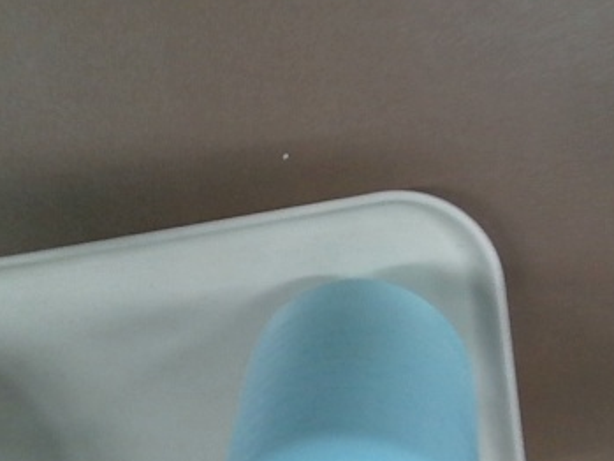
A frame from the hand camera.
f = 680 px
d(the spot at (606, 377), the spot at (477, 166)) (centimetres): 8.9
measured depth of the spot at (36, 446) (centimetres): 25.0
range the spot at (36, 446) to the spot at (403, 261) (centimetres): 14.8
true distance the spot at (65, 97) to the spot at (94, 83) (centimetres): 1.0
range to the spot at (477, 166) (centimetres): 21.9
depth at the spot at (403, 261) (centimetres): 22.6
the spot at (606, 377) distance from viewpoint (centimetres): 22.9
